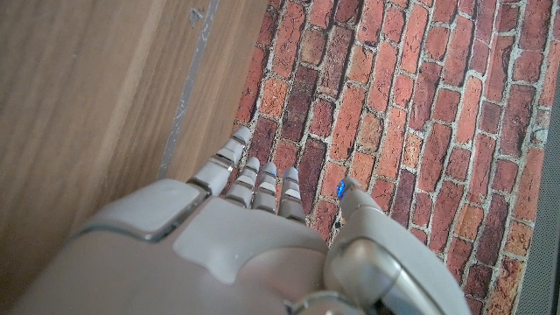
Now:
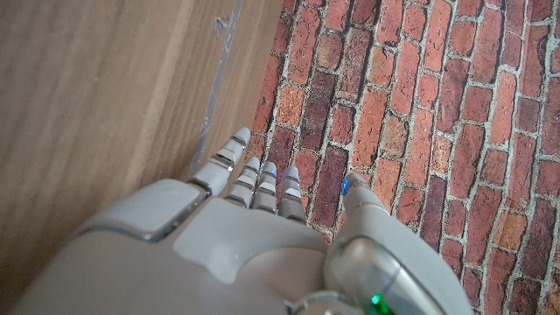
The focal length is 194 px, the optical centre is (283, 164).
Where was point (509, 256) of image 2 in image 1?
[467, 245]
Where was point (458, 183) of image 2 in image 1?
[426, 177]
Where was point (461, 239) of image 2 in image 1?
[426, 228]
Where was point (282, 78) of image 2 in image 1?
[266, 70]
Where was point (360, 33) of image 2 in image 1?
[343, 32]
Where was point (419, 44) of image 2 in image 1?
[397, 45]
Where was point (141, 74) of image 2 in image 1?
[115, 55]
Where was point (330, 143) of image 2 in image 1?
[310, 135]
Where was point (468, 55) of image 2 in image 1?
[441, 59]
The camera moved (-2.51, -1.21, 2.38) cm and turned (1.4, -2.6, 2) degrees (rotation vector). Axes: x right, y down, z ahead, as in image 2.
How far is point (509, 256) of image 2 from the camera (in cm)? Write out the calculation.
Match in image 1: (467, 245)
Lens distortion: small, but non-square pixels can throw off triangulation
Depth by eye ~ 49.2 cm
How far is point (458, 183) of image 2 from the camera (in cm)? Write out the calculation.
Match in image 1: (426, 177)
Lens distortion: small
Without the rotation = (426, 177) rotated by (-1.4, 2.6, -2) degrees = (441, 177)
Disparity in x = 441 - 458 = -17 px
Pixels from centre = 441 - 283 = 158 px
Depth = (focal length * move right - pixels from centre * move ahead) / disparity = (194 * (-2.51) - 158 * 2.38) / (-17) = (-486.94 - 376.04) / (-17) = -862.98 / (-17) = 50.8 cm
